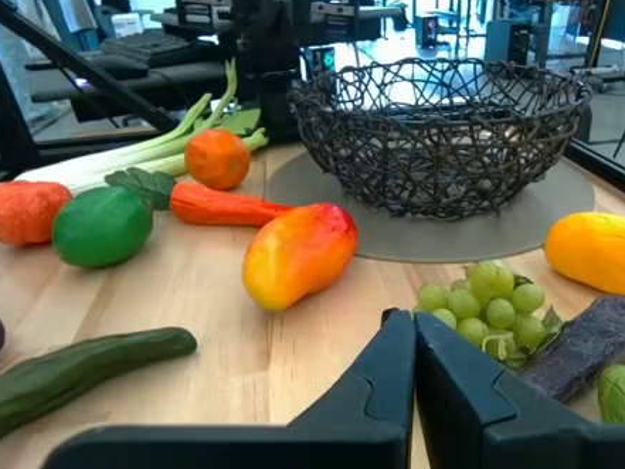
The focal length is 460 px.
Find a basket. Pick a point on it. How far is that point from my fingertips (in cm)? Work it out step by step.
Where the fingertips would meet: pixel (417, 328), depth ≈ 10.9 cm
Basket: pixel (435, 133), depth ≈ 38.4 cm
Ahead = object depth - fingertip depth = 38.4 - 10.9 = 27.5 cm
Right of the fingertips ≈ 4.2 cm
Down from the fingertips ≈ -11.6 cm
Total distance = sqrt(ahead^2 + right^2 + down^2) = sqrt(27.5^2 + 4.2^2 + (-11.6)^2) = 30.1 cm
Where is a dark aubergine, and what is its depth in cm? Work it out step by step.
Pixel: (598, 340)
Edge pixels: (566, 323), (601, 367)
Span in pixels = sqrt((601 - 566)^2 + (367 - 323)^2) = 56 px
Real span ≈ 3.2 cm
Distance = focal length * real span / span in pixels = 460 * 3.2 / 56 = 26.3 cm
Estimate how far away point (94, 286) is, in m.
0.385
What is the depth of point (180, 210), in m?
0.464
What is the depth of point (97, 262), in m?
0.392
